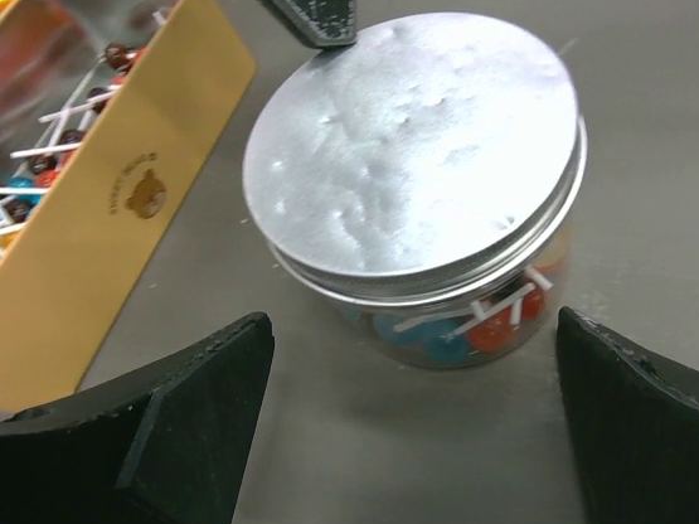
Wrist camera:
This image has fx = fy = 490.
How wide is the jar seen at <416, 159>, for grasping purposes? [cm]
Around 7.9 cm, I'd say.
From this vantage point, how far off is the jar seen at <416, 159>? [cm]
About 10.9 cm.
